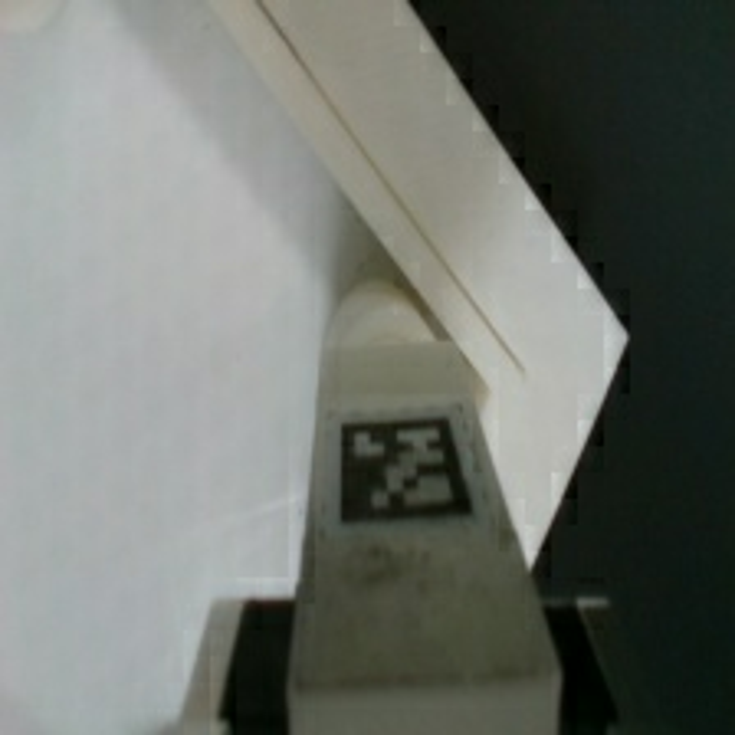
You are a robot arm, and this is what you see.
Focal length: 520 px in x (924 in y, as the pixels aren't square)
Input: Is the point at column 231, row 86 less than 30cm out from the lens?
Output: yes
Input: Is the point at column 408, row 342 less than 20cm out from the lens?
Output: yes
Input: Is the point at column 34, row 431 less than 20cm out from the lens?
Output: yes
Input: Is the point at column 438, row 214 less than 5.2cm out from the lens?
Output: no
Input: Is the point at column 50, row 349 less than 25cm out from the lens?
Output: yes
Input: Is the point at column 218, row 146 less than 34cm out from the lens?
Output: yes
